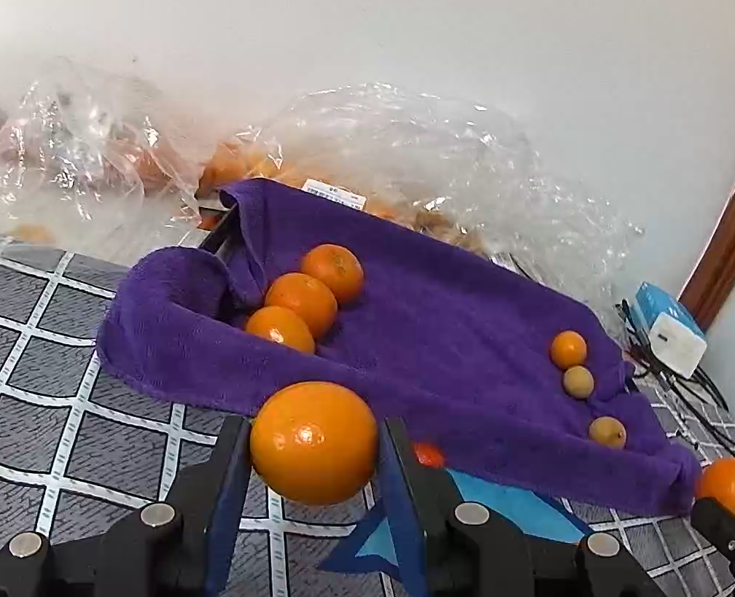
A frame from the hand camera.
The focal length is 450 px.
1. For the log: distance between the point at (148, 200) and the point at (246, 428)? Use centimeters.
22.1cm
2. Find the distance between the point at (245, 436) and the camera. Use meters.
Looks like 0.102m.
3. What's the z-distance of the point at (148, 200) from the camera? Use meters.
The camera is 0.267m from the point at (148, 200).
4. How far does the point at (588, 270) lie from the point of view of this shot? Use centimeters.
I'd say 47.8cm.
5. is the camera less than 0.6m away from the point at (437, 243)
Yes
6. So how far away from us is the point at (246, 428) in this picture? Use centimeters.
Close to 10.6cm.
